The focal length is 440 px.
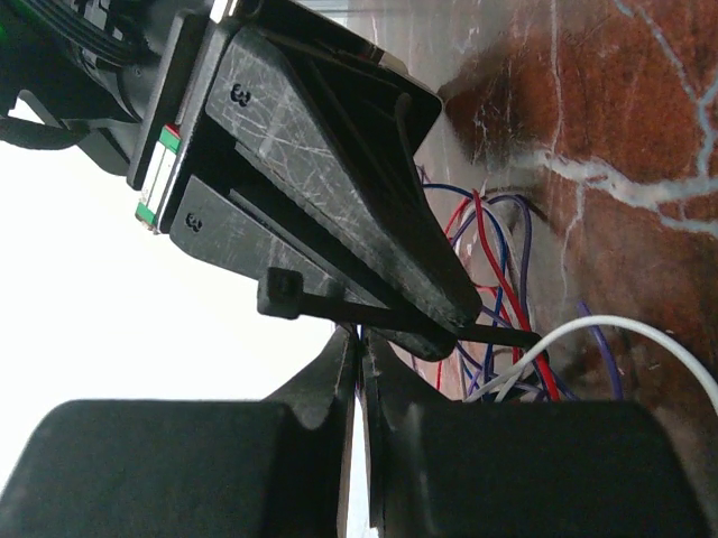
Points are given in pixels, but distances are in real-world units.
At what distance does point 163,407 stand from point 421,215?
8.3 cm

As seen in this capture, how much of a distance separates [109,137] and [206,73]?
0.412 ft

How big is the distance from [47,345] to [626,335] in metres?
0.75

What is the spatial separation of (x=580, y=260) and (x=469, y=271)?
8.3 centimetres

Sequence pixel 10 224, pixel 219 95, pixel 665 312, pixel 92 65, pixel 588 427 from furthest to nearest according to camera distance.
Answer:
pixel 10 224
pixel 92 65
pixel 219 95
pixel 665 312
pixel 588 427

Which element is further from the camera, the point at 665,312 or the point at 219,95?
the point at 219,95

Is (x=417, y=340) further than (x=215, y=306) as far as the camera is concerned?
No

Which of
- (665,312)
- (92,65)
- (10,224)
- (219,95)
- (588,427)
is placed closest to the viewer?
(588,427)

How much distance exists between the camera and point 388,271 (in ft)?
0.31

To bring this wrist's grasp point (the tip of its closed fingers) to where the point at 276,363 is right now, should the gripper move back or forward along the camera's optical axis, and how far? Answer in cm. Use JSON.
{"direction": "forward", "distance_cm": 52.8}

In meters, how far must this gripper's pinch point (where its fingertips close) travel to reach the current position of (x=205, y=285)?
0.57

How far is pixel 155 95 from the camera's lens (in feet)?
0.39

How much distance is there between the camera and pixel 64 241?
0.65 m

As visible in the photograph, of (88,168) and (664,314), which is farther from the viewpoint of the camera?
(88,168)

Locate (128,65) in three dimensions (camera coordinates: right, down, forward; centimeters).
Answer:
(-7.7, -6.8, 14.5)

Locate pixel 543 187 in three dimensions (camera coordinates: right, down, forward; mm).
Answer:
(53, -24, 126)

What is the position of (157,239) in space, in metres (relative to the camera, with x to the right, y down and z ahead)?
(-0.309, -0.047, 0.665)

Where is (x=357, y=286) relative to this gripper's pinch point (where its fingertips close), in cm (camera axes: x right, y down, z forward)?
(0.6, -1.4, -5.1)

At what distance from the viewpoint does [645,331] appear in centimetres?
8.7

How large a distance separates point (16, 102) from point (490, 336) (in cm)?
18.8

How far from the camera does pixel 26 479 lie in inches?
1.22

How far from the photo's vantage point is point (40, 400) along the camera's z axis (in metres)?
0.63

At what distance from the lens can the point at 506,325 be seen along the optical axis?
0.15 meters

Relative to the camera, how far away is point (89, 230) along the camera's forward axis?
652mm

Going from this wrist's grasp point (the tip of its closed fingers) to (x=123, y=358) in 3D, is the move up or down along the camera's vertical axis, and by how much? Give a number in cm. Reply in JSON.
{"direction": "down", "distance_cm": 11.3}

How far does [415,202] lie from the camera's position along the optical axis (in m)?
0.11

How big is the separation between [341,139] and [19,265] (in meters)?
0.73
